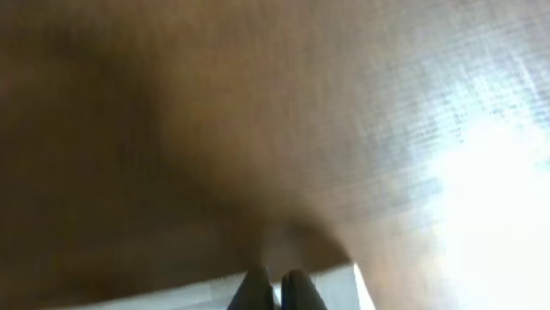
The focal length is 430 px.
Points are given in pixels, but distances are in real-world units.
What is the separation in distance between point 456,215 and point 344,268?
0.046m

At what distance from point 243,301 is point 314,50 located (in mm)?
72

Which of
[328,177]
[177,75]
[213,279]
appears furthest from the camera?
[213,279]

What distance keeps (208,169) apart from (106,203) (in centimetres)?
3.7

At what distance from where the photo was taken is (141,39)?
0.375ft

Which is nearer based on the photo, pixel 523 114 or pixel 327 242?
pixel 523 114

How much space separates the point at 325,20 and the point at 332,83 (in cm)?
1.9

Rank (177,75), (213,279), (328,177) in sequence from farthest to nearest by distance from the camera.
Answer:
(213,279) > (328,177) > (177,75)

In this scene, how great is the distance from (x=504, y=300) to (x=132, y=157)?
6.31 inches

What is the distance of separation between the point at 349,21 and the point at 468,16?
3.4 centimetres

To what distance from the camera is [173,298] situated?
0.534 ft

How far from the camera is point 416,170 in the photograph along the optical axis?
0.467ft

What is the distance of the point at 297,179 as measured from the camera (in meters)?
0.141

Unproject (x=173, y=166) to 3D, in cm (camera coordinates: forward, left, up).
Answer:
(13.6, 3.2, -0.4)

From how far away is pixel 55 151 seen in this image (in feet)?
0.427

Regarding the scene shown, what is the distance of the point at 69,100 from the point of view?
122 millimetres

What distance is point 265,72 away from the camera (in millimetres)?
121

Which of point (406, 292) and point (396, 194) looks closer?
point (396, 194)

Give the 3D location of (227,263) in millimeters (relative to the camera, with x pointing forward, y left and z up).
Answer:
(158, 17, -40)

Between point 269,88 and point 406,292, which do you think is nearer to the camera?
point 269,88

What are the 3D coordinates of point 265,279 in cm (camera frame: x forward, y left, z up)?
(8.7, 0.2, -2.5)

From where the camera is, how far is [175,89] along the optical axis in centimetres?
12.2

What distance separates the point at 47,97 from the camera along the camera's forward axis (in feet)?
0.397
